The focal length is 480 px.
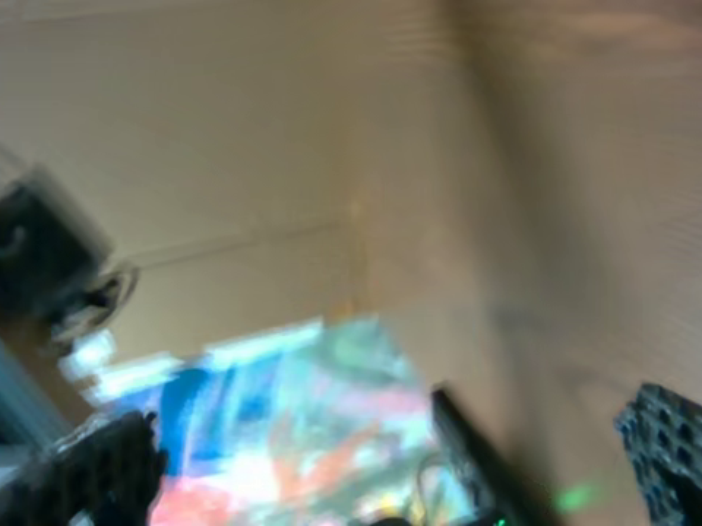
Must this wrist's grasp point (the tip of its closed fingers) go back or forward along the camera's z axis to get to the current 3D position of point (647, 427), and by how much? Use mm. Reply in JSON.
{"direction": "back", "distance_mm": 17}

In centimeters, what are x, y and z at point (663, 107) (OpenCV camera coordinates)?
(13.6, -6.8, 19.8)

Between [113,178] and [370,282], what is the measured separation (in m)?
0.442

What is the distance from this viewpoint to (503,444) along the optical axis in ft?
1.505

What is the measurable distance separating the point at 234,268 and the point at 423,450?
2.251 ft

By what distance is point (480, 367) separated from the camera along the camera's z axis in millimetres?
465

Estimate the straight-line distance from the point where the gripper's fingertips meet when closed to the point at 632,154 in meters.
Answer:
0.201

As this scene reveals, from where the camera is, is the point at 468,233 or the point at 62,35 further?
the point at 62,35

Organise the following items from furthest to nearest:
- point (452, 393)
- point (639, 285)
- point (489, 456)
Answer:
point (452, 393)
point (489, 456)
point (639, 285)

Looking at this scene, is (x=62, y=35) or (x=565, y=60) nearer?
(x=565, y=60)

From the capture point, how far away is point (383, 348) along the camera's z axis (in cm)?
103.6

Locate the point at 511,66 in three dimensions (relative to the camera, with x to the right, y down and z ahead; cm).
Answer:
(10.2, -12.5, 29.4)

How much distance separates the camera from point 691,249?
0.665 ft

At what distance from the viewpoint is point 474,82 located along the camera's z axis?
339 millimetres

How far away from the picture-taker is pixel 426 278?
0.551 metres

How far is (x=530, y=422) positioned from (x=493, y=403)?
0.065 metres

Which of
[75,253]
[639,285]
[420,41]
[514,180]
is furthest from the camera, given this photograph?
[420,41]

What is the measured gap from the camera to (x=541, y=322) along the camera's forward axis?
337mm

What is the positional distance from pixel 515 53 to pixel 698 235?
156 mm

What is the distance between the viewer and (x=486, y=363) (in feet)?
1.481

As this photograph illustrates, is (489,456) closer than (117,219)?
Yes

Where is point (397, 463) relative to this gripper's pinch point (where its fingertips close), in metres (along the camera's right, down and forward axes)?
(0.111, 0.464, 1.077)

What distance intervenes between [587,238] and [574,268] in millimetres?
25

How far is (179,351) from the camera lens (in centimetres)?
87.8

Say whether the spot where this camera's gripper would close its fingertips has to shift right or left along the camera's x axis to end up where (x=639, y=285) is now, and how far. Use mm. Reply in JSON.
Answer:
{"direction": "right", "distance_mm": 145}

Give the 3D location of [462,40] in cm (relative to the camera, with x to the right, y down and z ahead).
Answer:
(8.2, -16.3, 34.0)

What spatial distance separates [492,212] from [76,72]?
63.3cm
